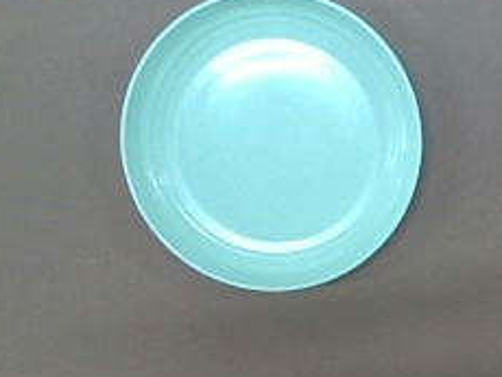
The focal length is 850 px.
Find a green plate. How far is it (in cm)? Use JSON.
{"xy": [271, 138], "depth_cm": 56.8}
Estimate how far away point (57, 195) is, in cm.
58.3
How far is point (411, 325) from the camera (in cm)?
59.3
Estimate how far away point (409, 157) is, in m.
0.56
